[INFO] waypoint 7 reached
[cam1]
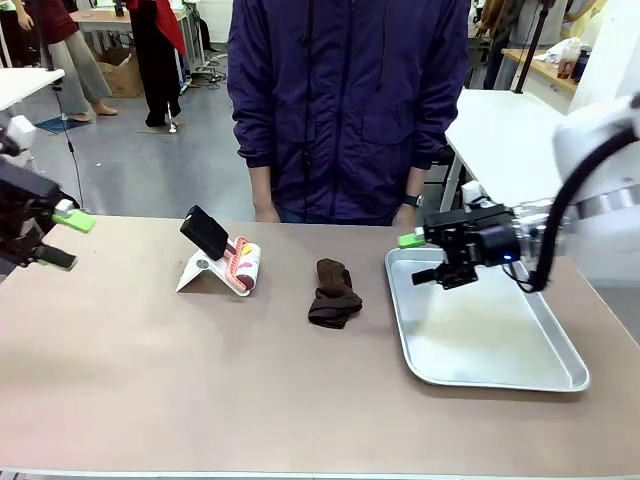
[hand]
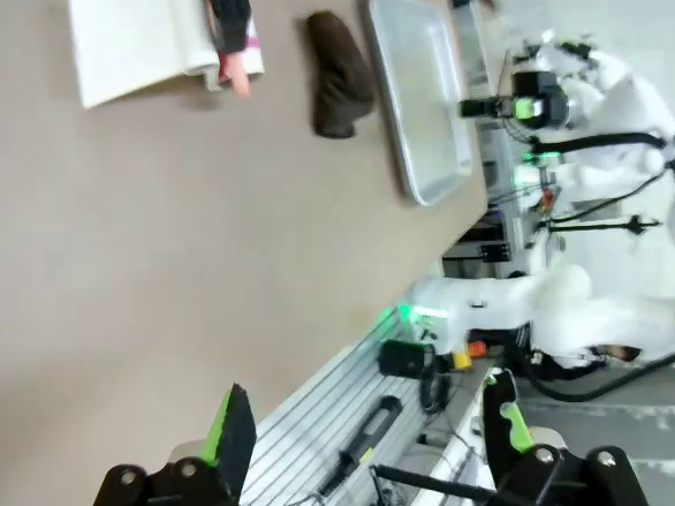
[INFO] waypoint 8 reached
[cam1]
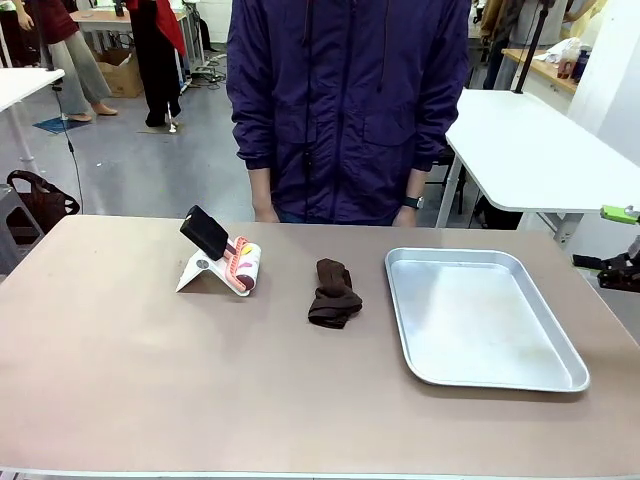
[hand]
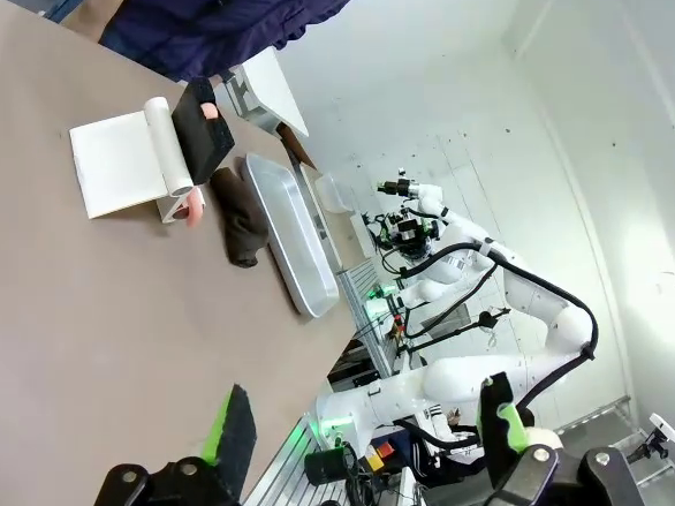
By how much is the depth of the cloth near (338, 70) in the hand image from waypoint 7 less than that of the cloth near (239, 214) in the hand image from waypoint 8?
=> 23.1 centimeters
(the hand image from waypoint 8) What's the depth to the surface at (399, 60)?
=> 321.0 centimeters
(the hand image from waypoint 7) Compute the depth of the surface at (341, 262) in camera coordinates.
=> 48.8 centimeters
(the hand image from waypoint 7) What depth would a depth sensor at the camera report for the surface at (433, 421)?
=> 100.5 centimeters
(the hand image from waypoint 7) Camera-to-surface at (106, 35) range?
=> 23.7 centimeters
